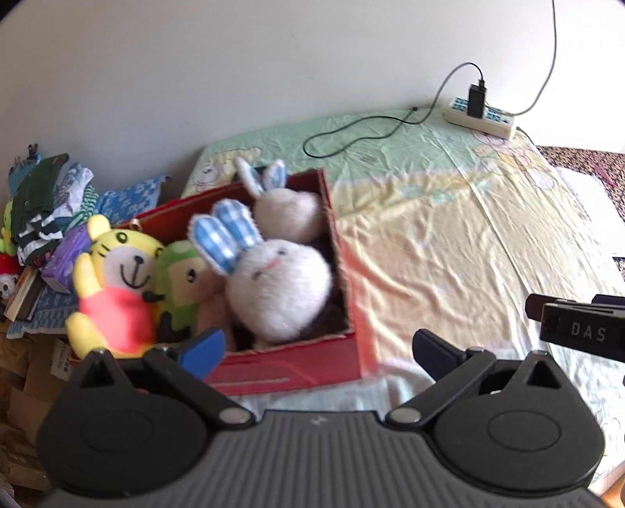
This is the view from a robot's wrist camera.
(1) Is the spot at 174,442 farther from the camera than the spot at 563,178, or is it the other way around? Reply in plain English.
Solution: The spot at 563,178.
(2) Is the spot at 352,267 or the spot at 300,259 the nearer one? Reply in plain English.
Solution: That's the spot at 300,259.
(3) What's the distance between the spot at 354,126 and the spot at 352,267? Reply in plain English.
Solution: Looks like 378 millimetres.
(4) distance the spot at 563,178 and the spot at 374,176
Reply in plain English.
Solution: I'd say 559 millimetres.
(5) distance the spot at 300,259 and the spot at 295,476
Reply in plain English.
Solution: Close to 169 millimetres.
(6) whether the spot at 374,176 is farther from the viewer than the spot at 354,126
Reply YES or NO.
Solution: NO
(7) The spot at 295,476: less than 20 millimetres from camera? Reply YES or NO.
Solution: NO
